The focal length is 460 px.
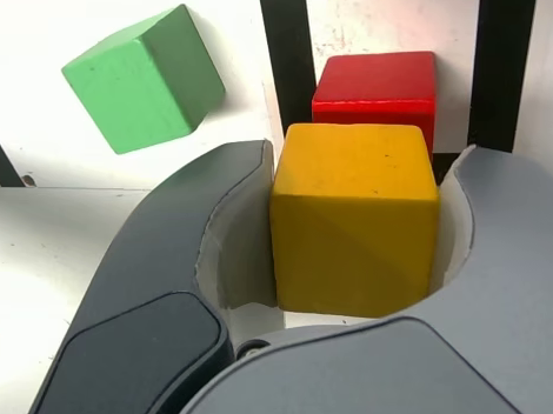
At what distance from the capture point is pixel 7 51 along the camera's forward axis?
218mm

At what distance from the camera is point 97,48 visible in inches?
6.92

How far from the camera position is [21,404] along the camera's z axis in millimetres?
521

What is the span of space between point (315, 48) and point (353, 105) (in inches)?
1.78

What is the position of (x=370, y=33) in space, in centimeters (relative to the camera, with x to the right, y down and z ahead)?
(3.6, -6.7, 17.4)

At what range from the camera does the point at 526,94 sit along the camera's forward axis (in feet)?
0.58

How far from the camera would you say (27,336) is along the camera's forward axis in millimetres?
409

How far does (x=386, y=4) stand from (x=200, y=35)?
7.7 cm

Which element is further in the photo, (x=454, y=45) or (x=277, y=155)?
(x=277, y=155)

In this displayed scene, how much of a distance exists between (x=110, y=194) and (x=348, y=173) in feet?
0.63

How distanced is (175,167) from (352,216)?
15.4 cm

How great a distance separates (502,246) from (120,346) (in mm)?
61

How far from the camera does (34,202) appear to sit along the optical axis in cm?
28.7

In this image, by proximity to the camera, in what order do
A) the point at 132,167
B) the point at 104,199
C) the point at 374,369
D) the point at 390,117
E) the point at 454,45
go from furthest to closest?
the point at 104,199 → the point at 132,167 → the point at 454,45 → the point at 390,117 → the point at 374,369

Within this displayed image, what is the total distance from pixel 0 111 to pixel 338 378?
0.26 m

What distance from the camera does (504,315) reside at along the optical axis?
0.06m

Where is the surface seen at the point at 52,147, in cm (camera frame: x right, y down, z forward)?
(-12.5, -3.3, 25.2)

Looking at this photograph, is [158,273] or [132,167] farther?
[132,167]

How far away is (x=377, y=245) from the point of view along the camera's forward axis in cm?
10.9

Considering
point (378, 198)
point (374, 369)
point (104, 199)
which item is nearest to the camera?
point (374, 369)

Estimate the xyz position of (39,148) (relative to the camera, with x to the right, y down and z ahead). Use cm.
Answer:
(-13.4, -3.3, 25.5)

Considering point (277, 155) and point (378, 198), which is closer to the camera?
point (378, 198)

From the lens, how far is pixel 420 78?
15.7cm
